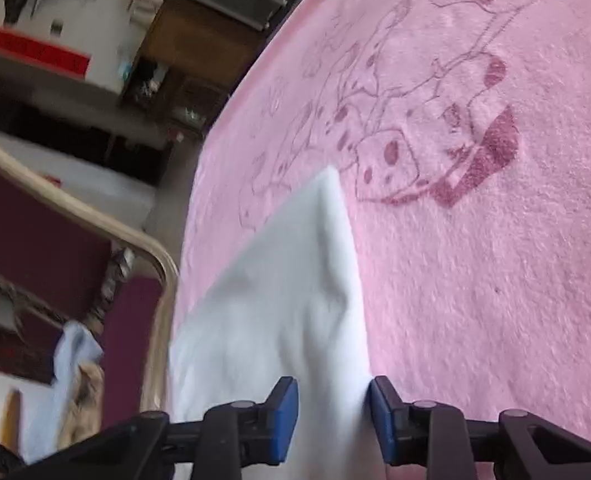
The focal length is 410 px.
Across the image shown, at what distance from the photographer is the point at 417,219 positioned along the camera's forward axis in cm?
16.6

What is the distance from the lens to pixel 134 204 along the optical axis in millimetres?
3470

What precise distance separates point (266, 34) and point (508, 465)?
2.34 metres

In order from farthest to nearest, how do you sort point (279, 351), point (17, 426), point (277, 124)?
point (17, 426)
point (277, 124)
point (279, 351)

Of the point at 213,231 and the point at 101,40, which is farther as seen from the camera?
the point at 101,40

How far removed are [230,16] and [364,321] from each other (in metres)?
2.25

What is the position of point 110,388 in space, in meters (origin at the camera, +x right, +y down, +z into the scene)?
(-0.220, 0.166, 0.430)

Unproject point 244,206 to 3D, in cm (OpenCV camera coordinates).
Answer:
(-4.3, -2.9, 34.8)

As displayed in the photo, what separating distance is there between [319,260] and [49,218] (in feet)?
1.60

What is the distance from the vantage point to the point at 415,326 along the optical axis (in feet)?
0.48

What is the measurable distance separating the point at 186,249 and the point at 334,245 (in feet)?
1.03

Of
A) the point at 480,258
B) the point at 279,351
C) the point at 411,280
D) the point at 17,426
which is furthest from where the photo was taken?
the point at 17,426

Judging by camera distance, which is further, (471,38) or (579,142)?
(471,38)

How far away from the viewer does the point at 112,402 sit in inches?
16.25

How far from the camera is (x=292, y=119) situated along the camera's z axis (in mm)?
323

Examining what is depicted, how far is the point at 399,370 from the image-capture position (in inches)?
5.77

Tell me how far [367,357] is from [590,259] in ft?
0.30

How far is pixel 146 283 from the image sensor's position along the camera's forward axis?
51.1 centimetres

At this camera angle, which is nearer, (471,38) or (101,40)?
(471,38)

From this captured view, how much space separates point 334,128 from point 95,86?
9.523 feet

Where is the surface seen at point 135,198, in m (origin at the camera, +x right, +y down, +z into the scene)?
(-1.396, -0.385, 3.446)

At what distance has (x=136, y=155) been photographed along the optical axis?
3.62m

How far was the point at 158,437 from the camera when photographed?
75 mm
